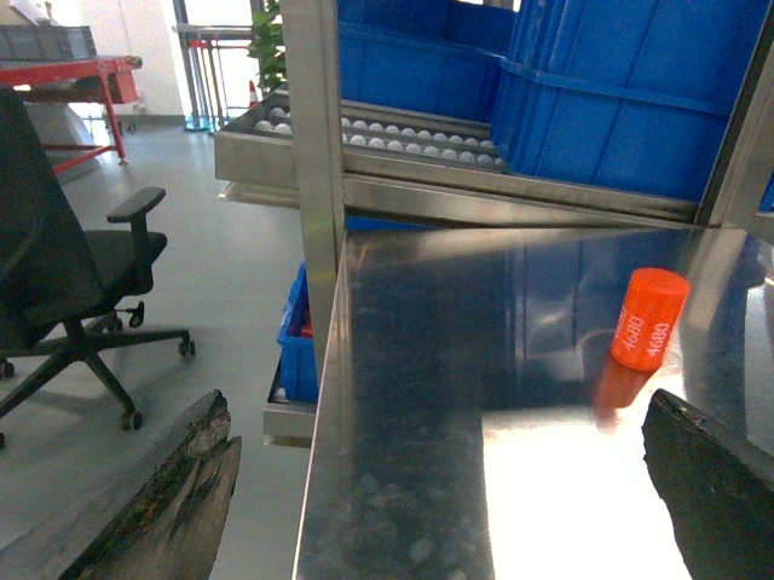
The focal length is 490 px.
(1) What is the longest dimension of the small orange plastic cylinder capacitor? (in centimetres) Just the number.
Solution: 9.3
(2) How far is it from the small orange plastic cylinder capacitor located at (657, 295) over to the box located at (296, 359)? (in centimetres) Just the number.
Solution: 72.9
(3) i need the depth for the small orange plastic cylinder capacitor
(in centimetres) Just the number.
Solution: 40.5
